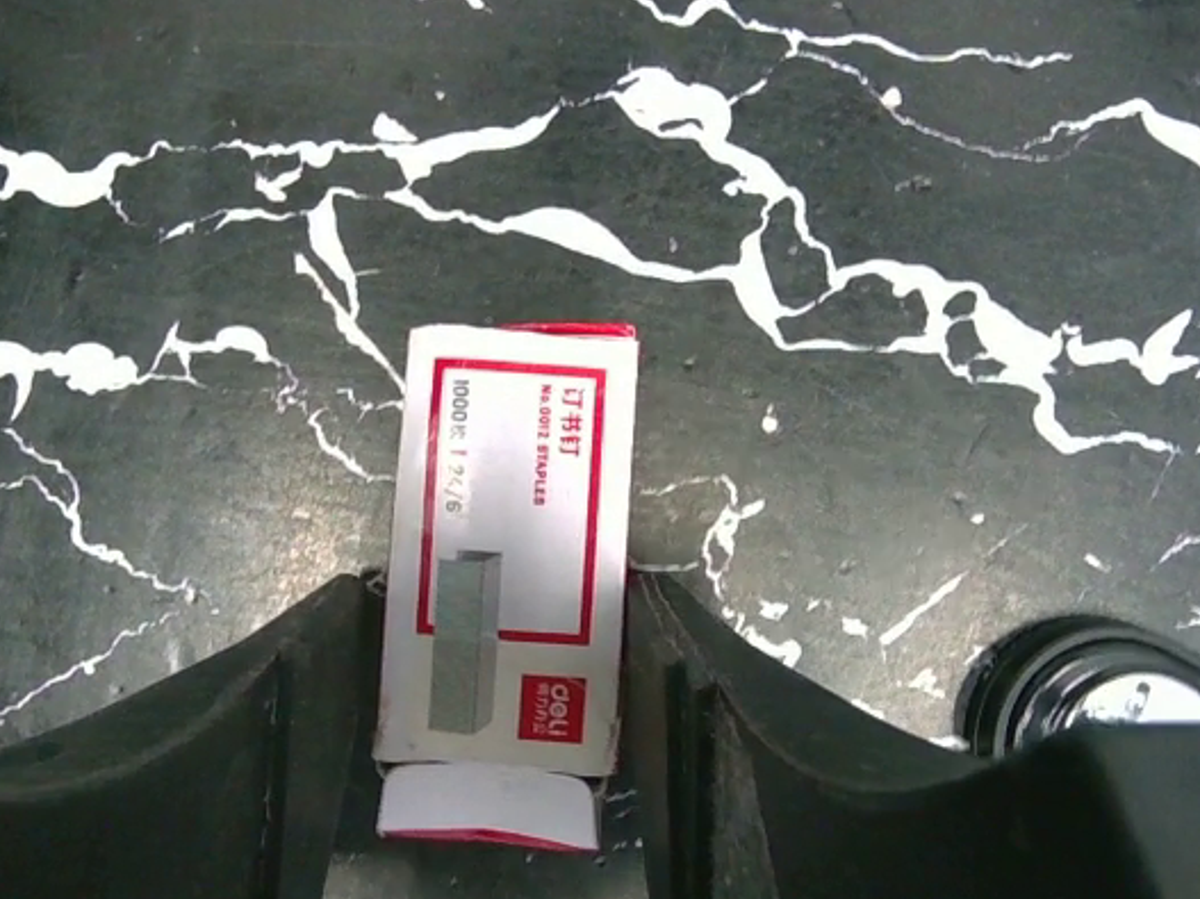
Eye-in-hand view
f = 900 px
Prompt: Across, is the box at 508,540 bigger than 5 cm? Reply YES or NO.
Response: NO

